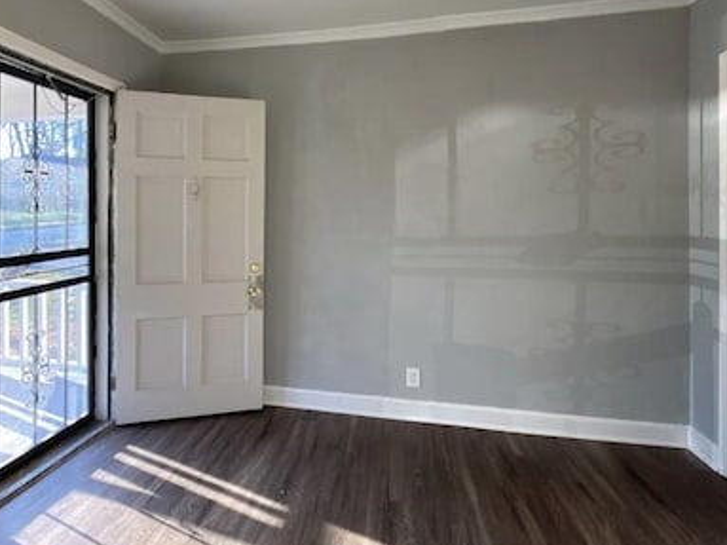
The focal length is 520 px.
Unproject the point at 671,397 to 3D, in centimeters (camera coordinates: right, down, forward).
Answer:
(168, 69, 313)

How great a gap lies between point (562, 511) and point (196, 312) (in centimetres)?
219

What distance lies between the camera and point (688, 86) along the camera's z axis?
9.87 ft

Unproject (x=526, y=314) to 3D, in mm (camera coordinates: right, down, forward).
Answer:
(942, 243, 3208)

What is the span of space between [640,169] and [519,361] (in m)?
1.27

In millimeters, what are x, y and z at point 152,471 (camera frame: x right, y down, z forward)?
(-1058, 992, 2498)

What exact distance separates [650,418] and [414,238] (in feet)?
5.42

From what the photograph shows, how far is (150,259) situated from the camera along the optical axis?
3000mm

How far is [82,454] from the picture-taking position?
261 cm

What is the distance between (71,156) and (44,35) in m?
0.69

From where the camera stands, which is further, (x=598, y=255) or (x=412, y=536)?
(x=598, y=255)

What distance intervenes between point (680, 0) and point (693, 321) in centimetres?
173

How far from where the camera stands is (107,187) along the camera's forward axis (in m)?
2.92

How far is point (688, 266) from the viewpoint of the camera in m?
3.06

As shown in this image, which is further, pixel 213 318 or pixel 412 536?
pixel 213 318

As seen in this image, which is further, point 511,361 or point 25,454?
point 511,361

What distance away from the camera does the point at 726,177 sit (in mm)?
2676

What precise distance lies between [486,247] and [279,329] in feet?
4.66

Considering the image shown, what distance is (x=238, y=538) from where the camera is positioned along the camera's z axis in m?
2.01

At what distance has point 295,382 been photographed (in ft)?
11.4

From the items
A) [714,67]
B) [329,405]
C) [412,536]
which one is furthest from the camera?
[329,405]

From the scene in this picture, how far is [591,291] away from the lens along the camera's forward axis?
315cm

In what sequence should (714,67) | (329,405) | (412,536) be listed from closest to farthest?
1. (412,536)
2. (714,67)
3. (329,405)
